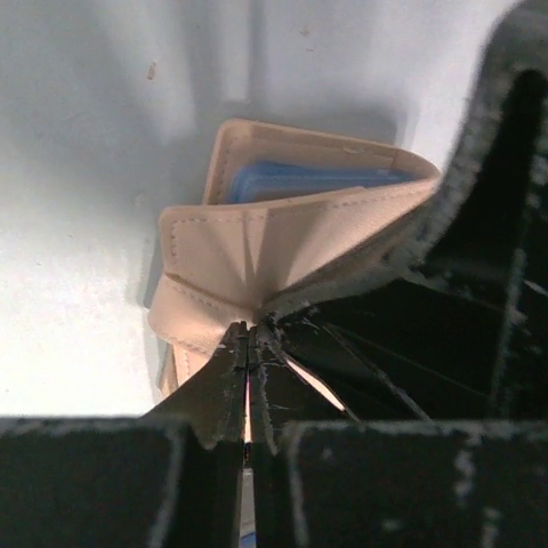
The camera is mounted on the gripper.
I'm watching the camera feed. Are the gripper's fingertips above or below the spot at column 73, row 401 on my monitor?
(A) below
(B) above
B

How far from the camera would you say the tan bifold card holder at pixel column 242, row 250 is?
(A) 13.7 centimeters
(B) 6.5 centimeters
A

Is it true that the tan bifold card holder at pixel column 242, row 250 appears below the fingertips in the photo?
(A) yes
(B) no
B

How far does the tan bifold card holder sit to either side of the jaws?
left by 0.2 centimeters

